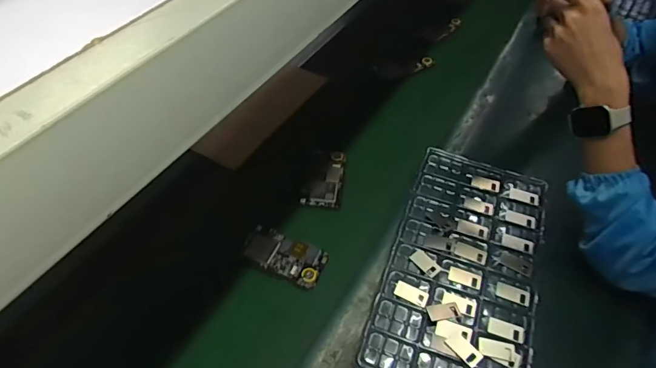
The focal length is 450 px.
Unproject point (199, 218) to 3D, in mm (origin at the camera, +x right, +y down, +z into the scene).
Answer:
(-189, 50, 652)

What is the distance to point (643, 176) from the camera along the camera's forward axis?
0.54 m

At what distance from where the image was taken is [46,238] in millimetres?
158

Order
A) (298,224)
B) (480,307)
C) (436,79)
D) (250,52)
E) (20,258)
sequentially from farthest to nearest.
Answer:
(436,79)
(298,224)
(480,307)
(250,52)
(20,258)

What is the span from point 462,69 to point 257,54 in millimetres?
780

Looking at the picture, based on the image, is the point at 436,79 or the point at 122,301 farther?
the point at 436,79

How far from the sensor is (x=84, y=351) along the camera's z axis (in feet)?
1.93

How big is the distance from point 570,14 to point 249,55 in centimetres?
48.0

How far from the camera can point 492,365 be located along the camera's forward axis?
1.780ft

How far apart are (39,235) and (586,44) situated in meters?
0.59

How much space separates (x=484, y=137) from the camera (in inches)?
41.06

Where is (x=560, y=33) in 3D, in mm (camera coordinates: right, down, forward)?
(282, -183, 541)

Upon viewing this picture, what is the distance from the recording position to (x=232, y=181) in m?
0.69

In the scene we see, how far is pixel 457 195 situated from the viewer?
70.4 centimetres

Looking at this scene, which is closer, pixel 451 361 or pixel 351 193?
pixel 451 361

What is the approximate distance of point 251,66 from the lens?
219 mm

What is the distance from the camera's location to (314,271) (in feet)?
2.04

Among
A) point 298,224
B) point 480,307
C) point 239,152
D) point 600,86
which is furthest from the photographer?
point 239,152

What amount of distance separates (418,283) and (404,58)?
20.22 inches

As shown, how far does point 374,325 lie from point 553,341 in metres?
0.42

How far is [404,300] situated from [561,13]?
41.8cm

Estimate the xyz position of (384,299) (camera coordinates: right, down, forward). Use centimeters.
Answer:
(7.5, 15.4, 59.0)

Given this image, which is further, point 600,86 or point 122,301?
point 122,301
